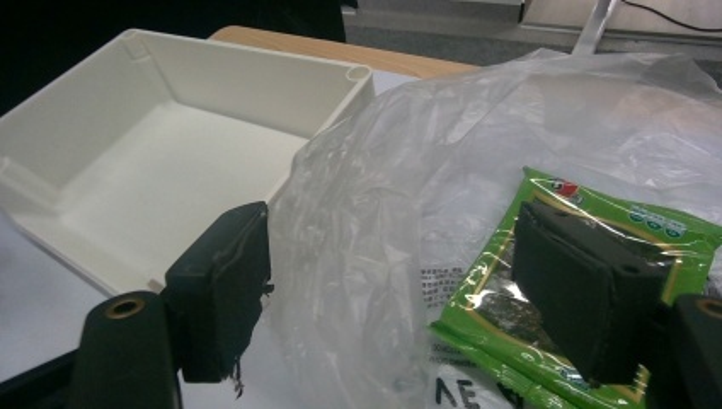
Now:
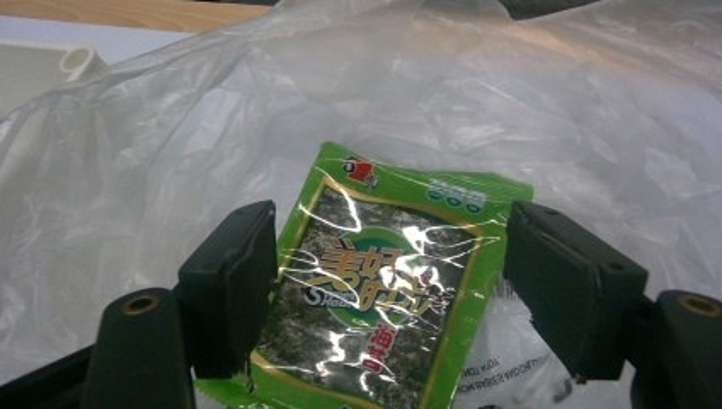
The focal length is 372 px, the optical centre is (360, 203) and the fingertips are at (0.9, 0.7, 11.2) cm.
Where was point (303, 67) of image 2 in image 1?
[536, 102]
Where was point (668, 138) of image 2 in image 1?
out of view
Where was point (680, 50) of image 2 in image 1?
out of view
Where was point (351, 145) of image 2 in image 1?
[548, 171]
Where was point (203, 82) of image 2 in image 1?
[495, 97]
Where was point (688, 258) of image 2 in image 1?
out of view
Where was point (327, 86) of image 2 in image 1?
[542, 121]
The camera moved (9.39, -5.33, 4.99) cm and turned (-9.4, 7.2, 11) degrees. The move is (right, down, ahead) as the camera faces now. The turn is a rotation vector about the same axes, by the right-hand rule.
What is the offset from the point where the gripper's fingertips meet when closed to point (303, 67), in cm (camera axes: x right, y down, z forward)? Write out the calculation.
Match in image 1: (536, 102)
Lens distortion: small
Without the rotation = (536, 102) rotated by (9.4, -7.2, -11) degrees = (463, 11)
Disparity in x = 463 - 303 = 160 px
Pixels from centre = 463 - 360 = 103 px
Depth = (focal length · move right - pixels from centre · move ahead) / disparity = (372 · 9.39 - 103 · 4.99) / 160 = (3493.08 - 513.97) / 160 = 2979.11 / 160 = 18.6 cm
Right of the camera = (x - centre x) · depth / focal length = (303 - 360) · 18.6 / 372 = -2.9 cm
Down from the camera = (y - centre y) · depth / focal length = (67 - 203) · 18.6 / 372 = -6.8 cm
Offset = (right, down, depth) - fingertips = (-2.9, -6.8, 18.6) - (0.9, 0.7, 11.2) = (-3.8, -7.5, 7.4) cm
Would closing now pinch that exact spot? no
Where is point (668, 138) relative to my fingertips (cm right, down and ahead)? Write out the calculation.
Match in image 1: out of view, so can't triangulate
Estimated depth ≈ 15.7 cm
Right of the camera ≈ 13.2 cm
Down from the camera ≈ -2.8 cm
Offset = (right, down, depth) - fingertips = (13.2, -2.8, 15.7) - (0.9, 0.7, 11.2) = (12.3, -3.5, 4.5) cm
Would closing now pinch that exact spot? no
